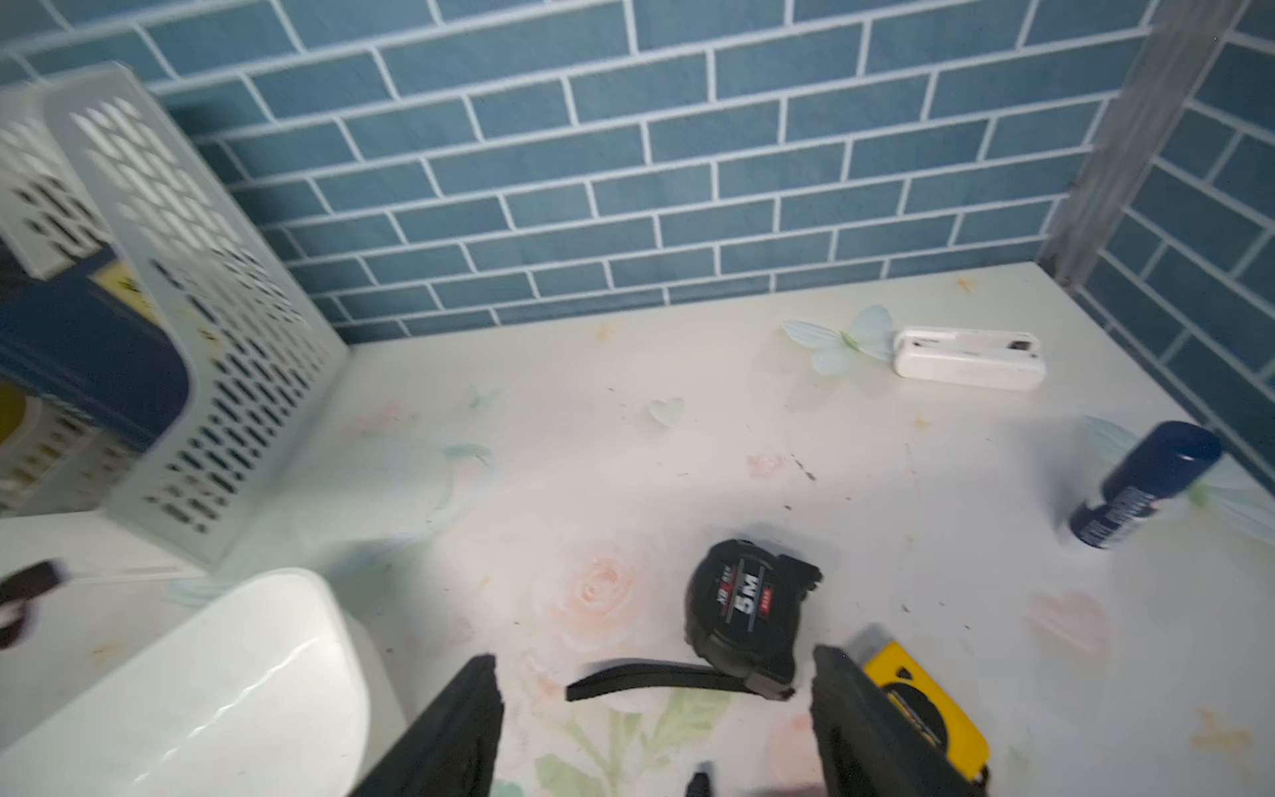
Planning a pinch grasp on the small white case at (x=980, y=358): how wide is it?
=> approximately 0.044 meters
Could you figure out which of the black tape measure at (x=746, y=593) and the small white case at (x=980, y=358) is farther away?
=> the small white case
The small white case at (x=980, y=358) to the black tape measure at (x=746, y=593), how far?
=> approximately 0.275 meters
